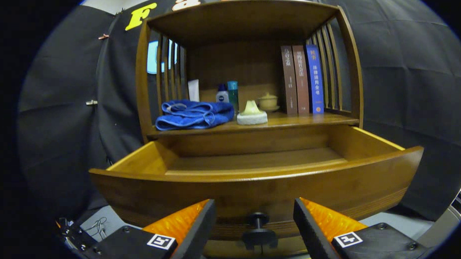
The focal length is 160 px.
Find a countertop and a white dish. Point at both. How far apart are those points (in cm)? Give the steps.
Countertop: at (311, 121), depth ≈ 36.9 cm
White dish: at (252, 120), depth ≈ 37.3 cm
Offset across the image ≈ 14.0 cm
Depth offset = 37.3 - 36.9 = 0.4 cm
Total distance = √(offset across the image² + depth offset²) = √(14.0² + 0.4²) = 14.0 cm
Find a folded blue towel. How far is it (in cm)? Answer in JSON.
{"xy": [194, 115], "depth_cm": 37.7}
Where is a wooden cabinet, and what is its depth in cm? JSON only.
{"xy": [251, 75], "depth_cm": 63.7}
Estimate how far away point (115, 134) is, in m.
0.91
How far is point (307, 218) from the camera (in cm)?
9.9
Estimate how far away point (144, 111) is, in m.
0.33
